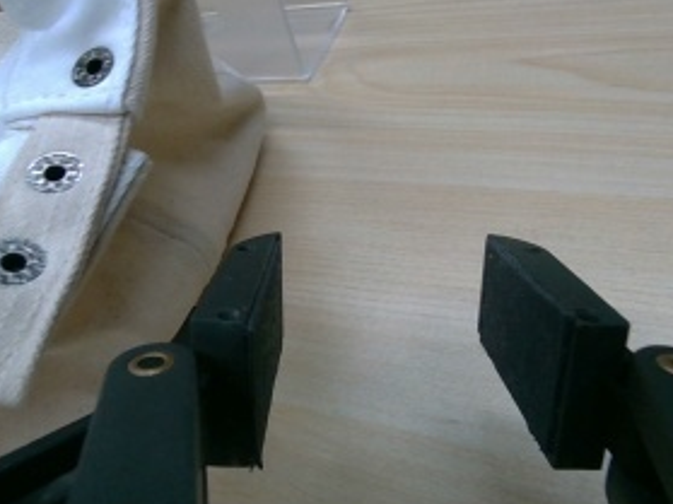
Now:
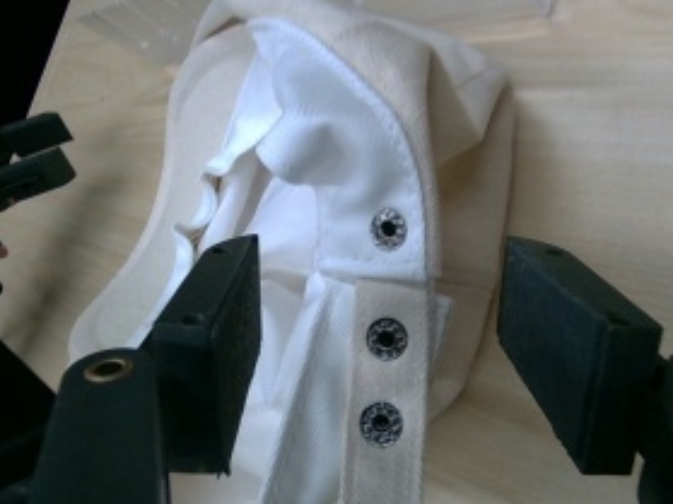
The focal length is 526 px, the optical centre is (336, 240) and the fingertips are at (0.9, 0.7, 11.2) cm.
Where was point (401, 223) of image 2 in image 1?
[109, 58]
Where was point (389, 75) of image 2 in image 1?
out of view
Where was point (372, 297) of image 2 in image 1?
[51, 132]
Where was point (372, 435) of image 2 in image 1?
out of view
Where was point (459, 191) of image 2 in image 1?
[194, 161]
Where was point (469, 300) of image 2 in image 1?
[182, 258]
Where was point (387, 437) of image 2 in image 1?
[16, 280]
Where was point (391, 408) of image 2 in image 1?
[35, 249]
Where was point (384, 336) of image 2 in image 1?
[53, 169]
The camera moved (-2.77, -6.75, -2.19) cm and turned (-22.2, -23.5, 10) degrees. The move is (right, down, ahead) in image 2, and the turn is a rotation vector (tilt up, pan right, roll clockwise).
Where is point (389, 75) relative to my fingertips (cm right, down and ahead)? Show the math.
Same point in image 1: out of view, so can't triangulate
Estimated depth: about 10.2 cm
Right of the camera = (x - centre x) * depth / focal length = (389 - 336) * 10.2 / 526 = 1.0 cm
Down from the camera = (y - centre y) * depth / focal length = (75 - 240) * 10.2 / 526 = -3.2 cm
Offset = (right, down, depth) - fingertips = (1.0, -3.2, 10.2) - (0.9, 0.7, 11.2) = (0.1, -3.9, -1.0) cm
Between the fingers? no
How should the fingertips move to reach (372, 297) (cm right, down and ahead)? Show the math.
Same point in image 1: (51, 132)
Lens distortion: small
With the camera's turn undone = (51, 132) rotated by (22.2, 23.5, -10) degrees = (239, -43)
Disparity in y = -43 - 297 = -340 px
Pixels from centre = -43 - 240 = -283 px
Depth = (focal length * move down - pixels from centre * move ahead) / disparity = (526 * (-6.75) - (-283) * (-2.19)) / (-340) = (-3550.5 - 619.77) / (-340) = -4170.27 / (-340) = 12.3 cm
Right of the camera = (x - centre x) * depth / focal length = (372 - 336) * 12.3 / 526 = 0.8 cm
Down from the camera = (y - centre y) * depth / focal length = (297 - 240) * 12.3 / 526 = 1.3 cm
Offset = (right, down, depth) - fingertips = (0.8, 1.3, 12.3) - (0.9, 0.7, 11.2) = (-0.1, 0.6, 1.1) cm
Between the fingers? maybe
